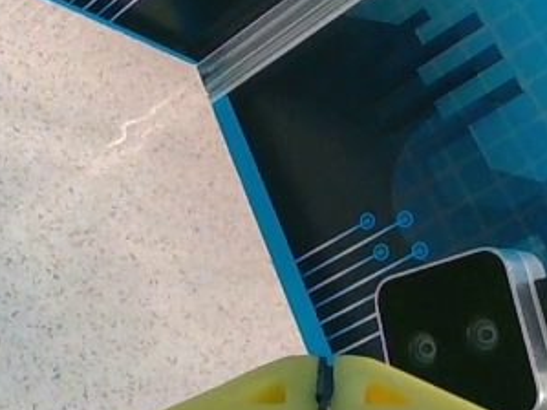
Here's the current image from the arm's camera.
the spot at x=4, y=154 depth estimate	50.8 centimetres
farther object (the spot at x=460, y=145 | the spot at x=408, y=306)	the spot at x=460, y=145
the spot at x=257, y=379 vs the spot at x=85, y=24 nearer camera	the spot at x=257, y=379
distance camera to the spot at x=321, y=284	79.2 centimetres
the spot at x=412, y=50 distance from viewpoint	76.4 centimetres
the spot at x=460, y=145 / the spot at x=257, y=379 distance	67.7 centimetres
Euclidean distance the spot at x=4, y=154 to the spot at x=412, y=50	44.6 centimetres
